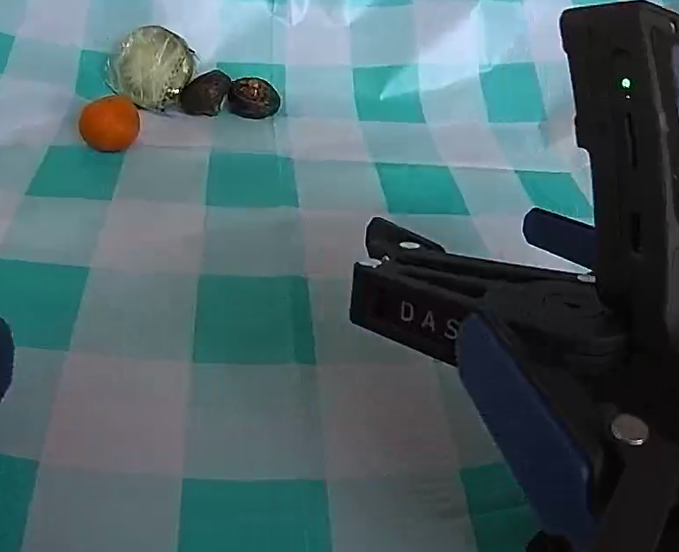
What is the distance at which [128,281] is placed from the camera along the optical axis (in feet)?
0.855

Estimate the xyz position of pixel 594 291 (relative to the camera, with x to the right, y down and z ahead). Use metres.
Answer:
(0.069, 0.007, 0.136)

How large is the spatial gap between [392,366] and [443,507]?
0.241 feet

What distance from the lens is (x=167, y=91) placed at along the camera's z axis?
361 mm

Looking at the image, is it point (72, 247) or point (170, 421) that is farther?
point (72, 247)

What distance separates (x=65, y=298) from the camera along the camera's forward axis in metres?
0.244

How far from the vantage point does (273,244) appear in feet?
0.982

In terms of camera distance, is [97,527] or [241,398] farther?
[241,398]

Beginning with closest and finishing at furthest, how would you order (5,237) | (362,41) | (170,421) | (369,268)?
(369,268)
(170,421)
(5,237)
(362,41)

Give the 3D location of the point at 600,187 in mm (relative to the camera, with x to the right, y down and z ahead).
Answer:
(67, -19, 126)

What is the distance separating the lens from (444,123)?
1.395 feet

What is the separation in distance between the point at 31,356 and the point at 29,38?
278 millimetres

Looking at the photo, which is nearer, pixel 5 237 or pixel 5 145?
pixel 5 237

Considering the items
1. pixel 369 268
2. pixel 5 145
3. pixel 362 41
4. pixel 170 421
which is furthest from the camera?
pixel 362 41

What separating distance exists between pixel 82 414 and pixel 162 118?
0.803 ft

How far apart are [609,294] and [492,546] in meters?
0.125

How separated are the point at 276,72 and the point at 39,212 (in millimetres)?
227

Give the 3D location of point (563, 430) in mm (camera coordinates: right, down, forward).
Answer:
(36, 25, 79)

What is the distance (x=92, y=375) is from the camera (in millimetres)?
218

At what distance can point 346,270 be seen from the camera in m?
0.295

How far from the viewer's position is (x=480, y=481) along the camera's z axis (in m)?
0.218

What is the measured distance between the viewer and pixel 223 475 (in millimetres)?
202

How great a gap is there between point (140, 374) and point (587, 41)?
210 mm
